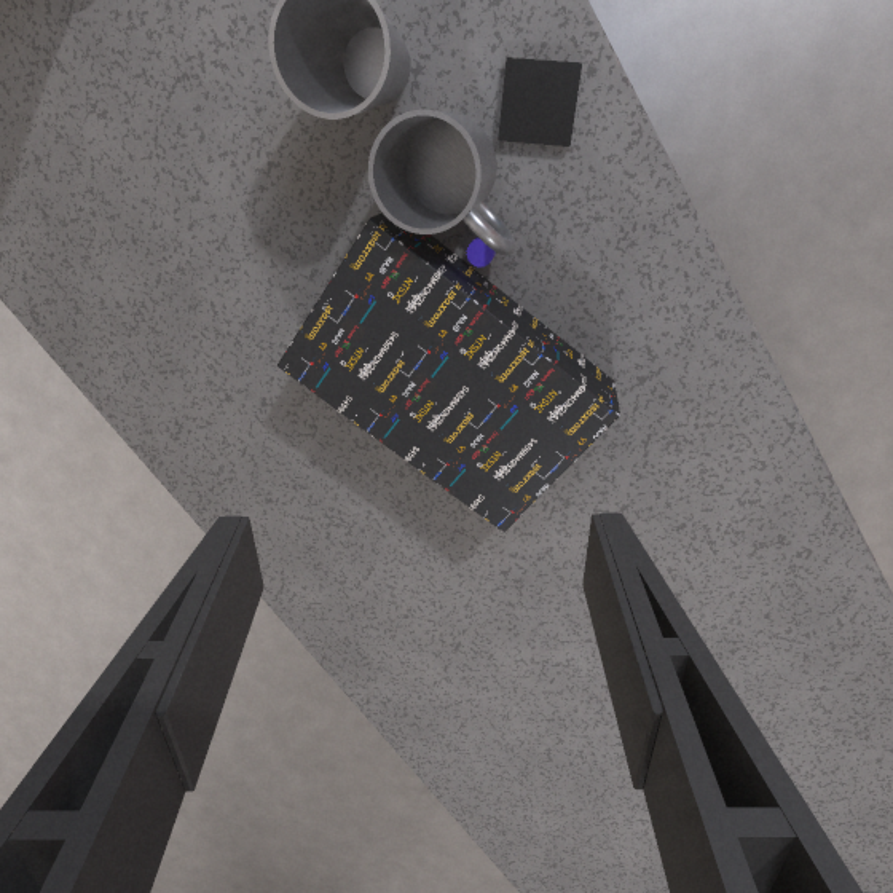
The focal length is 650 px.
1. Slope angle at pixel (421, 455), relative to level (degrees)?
0°
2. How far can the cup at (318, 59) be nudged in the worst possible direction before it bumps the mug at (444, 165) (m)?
0.013 meters
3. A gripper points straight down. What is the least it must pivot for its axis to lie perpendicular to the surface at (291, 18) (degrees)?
84°
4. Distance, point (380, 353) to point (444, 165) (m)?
0.136 meters
